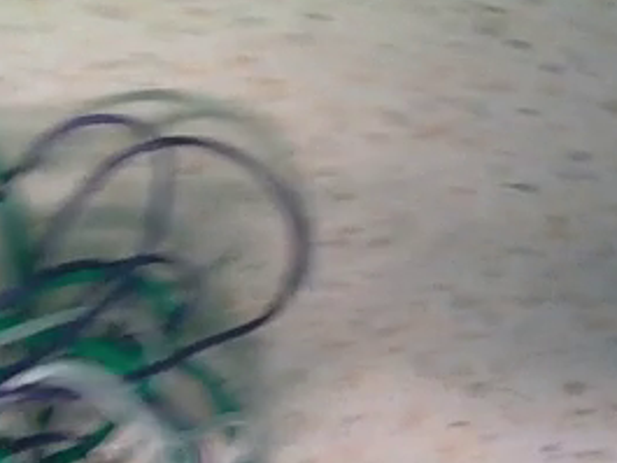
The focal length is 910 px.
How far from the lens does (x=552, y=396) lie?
0.160 m

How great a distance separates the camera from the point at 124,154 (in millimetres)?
189

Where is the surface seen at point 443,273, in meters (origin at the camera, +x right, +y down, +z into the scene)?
(0.025, 0.008, 0.168)

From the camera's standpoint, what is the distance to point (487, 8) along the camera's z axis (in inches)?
6.61

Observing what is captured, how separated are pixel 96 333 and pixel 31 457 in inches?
1.06

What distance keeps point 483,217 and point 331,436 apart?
0.050 meters

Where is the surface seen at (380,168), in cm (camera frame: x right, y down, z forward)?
(1.4, -1.2, 17.2)

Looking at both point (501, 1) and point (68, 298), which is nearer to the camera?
point (501, 1)

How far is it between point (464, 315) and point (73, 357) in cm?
7.7

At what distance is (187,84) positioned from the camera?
0.609 ft

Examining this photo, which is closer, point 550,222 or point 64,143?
point 550,222

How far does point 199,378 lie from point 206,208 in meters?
0.033

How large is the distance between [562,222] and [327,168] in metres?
0.046

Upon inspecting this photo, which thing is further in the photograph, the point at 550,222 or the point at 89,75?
the point at 89,75

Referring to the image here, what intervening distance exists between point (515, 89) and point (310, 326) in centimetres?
5.9

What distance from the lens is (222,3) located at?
0.605 ft

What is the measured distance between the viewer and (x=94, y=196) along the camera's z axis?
190 mm

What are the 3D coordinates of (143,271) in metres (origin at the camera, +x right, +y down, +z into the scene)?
(-0.031, 0.008, 0.186)

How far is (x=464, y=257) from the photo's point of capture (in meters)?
0.167

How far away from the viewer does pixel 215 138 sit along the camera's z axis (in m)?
0.183

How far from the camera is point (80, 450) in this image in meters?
0.187
